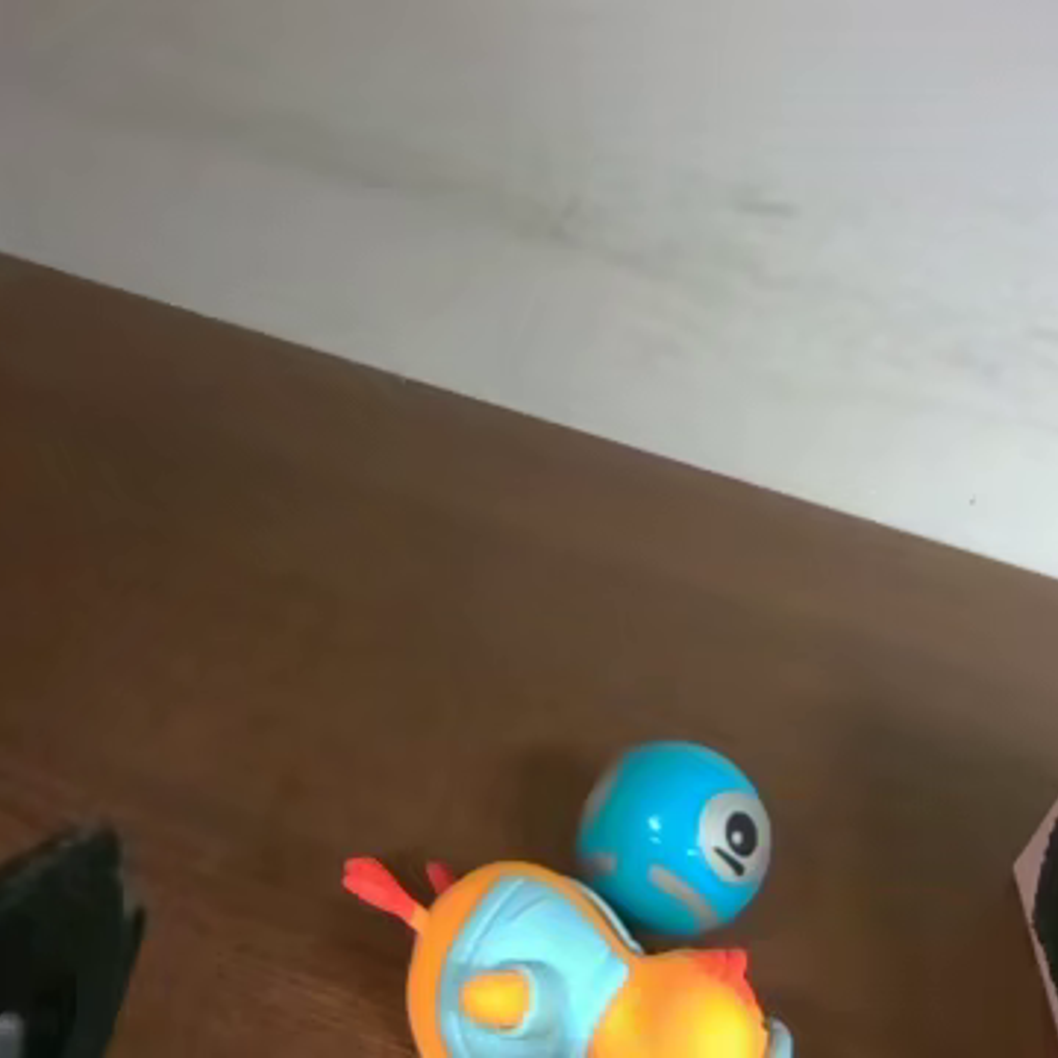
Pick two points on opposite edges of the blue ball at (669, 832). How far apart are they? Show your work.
True size ≈ 5.3 cm
Edge pixels: (609, 772), (742, 905)
Size in the image = √((742 - 609)² + (905 - 772)²) = 188 px
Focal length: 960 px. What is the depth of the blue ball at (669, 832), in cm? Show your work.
Depth = focal length · true size / size in the image = 960 · 5.3 / 188 = 27.1 cm
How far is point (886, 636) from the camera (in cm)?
49.5
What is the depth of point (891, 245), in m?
0.552
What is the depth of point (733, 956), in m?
0.247
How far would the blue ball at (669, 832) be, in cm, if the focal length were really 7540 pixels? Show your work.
Depth = focal length · true size / size in the image = 7540 · 5.3 / 188 = 212.6 cm
